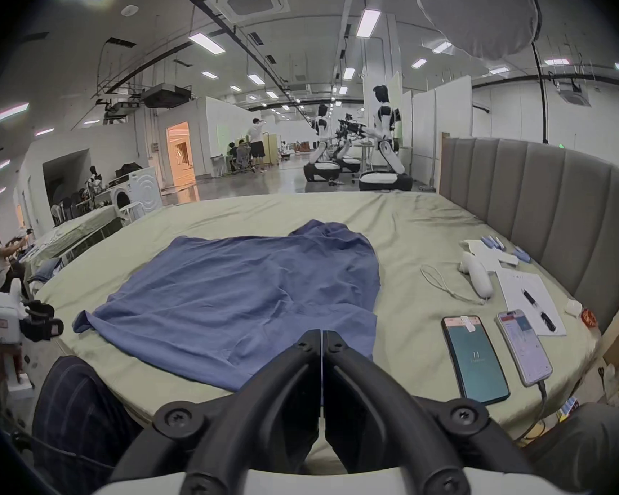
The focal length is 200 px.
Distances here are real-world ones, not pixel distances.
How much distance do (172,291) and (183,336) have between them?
142 mm

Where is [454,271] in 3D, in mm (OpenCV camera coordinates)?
(334, 57, 394)

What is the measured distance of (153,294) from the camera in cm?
36.7

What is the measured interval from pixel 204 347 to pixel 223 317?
6.2cm

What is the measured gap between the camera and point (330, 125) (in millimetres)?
3583

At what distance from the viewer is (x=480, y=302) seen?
11.76 inches

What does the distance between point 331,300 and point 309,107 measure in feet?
28.294

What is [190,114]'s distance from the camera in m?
5.612

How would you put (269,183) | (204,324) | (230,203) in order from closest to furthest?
(204,324), (230,203), (269,183)

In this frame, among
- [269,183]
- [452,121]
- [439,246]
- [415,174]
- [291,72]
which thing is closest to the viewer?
[439,246]

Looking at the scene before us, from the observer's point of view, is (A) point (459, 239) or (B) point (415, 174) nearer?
(A) point (459, 239)

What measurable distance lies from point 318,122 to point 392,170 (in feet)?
6.162

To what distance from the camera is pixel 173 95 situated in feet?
15.024

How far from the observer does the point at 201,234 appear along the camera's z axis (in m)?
0.693

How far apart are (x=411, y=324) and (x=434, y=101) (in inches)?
146.89

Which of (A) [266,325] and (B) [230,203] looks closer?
(A) [266,325]

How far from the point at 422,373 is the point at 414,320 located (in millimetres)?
100

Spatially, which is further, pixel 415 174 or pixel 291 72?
pixel 291 72

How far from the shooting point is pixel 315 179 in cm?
401.3

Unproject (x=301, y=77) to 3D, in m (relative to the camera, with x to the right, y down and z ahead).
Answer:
(-0.440, -6.978, 6.536)

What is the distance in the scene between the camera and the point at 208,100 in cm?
552.4

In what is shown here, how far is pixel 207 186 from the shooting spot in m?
5.335

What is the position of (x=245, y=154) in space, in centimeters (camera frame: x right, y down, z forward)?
(-229.9, -330.0, 665.6)
